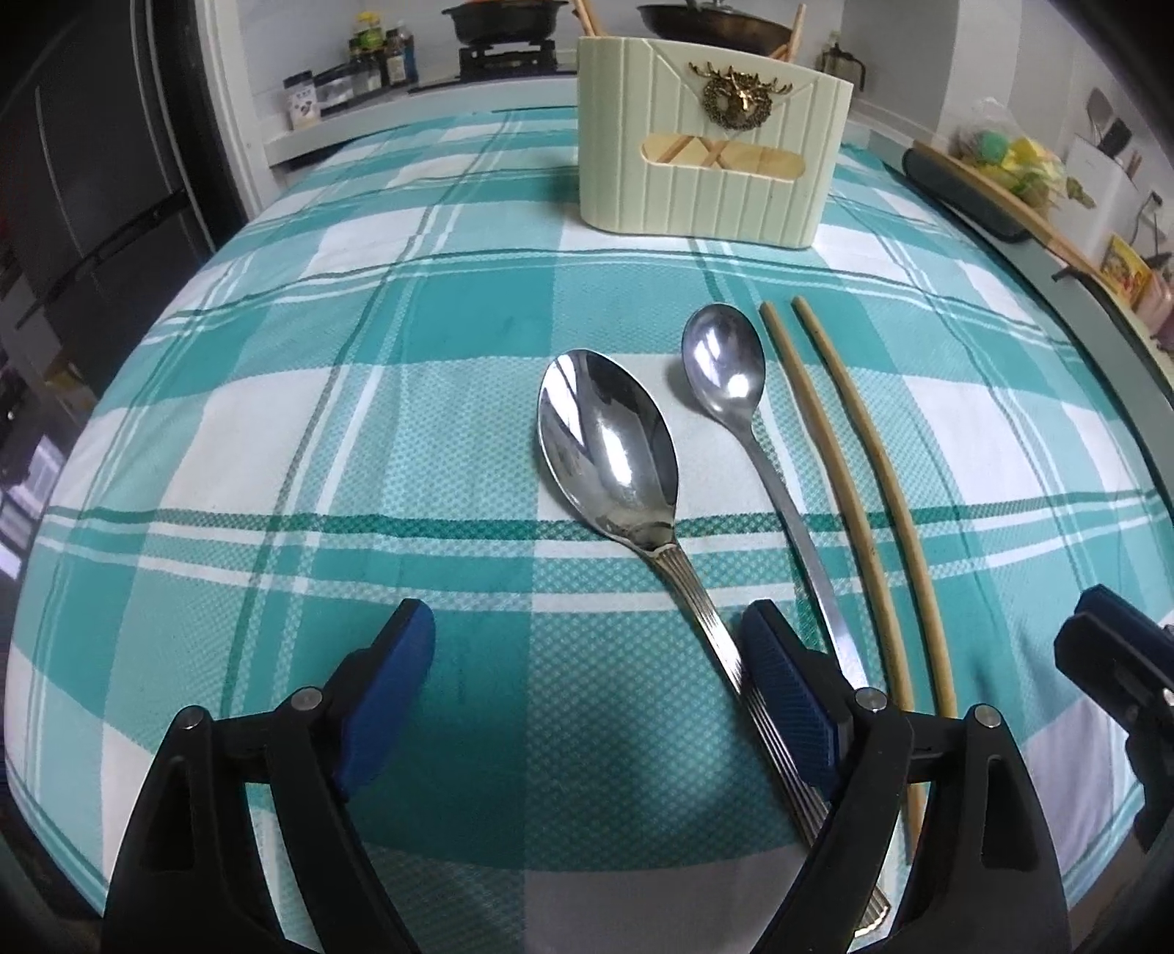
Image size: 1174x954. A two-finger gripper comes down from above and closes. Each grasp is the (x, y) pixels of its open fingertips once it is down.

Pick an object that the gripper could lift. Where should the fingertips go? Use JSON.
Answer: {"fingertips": [[652, 365], [782, 379]]}

